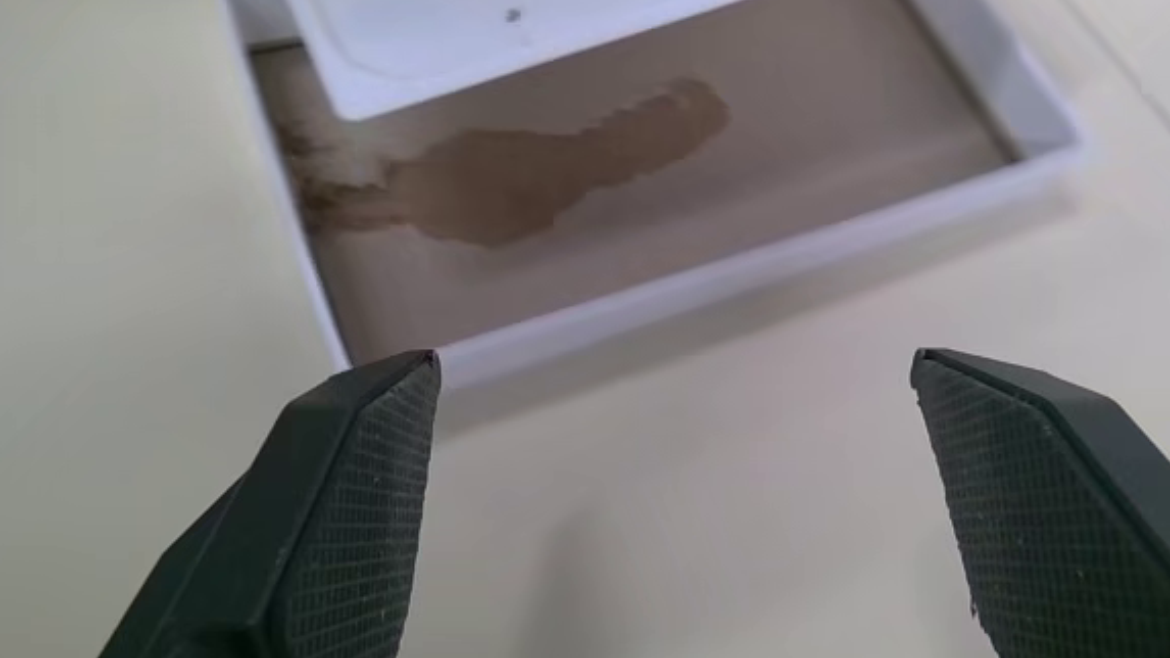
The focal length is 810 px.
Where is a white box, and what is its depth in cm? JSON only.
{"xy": [593, 195], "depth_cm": 19.1}
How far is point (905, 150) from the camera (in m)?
0.213
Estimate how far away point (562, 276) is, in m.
0.182
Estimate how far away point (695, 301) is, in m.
0.175
